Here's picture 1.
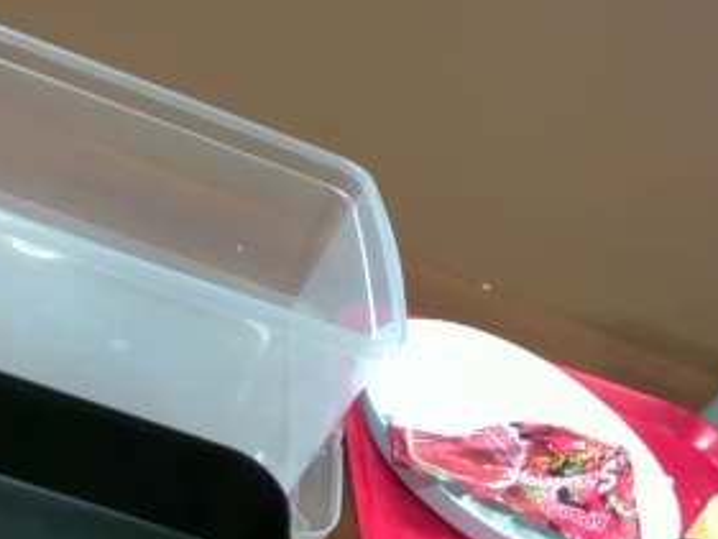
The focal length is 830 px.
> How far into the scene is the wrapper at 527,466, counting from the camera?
about 39.8 centimeters
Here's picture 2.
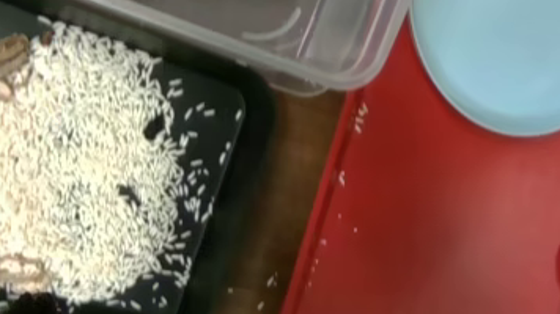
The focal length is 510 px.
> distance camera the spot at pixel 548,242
about 37.2 centimeters
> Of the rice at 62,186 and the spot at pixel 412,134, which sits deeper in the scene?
the spot at pixel 412,134
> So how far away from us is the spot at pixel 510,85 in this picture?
about 34.2 centimeters
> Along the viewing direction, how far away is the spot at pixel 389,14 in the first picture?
about 56.2 centimeters
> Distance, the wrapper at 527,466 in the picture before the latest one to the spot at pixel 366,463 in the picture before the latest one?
about 7.5 centimeters
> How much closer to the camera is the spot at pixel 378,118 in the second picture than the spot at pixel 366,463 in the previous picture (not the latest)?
7.5 centimeters
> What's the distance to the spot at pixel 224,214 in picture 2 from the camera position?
about 30.9 centimeters
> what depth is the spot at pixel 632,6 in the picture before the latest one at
about 57.4 centimeters
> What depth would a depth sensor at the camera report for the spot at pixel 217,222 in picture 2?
about 31.0 centimeters
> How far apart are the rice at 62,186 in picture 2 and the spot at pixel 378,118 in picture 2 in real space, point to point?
about 19.1 centimeters
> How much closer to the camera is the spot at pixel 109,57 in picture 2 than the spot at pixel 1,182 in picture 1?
15.5 centimeters
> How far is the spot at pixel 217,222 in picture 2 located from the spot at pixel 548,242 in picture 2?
about 24.8 centimeters
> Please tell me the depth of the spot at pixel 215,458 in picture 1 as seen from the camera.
about 30.1 centimeters
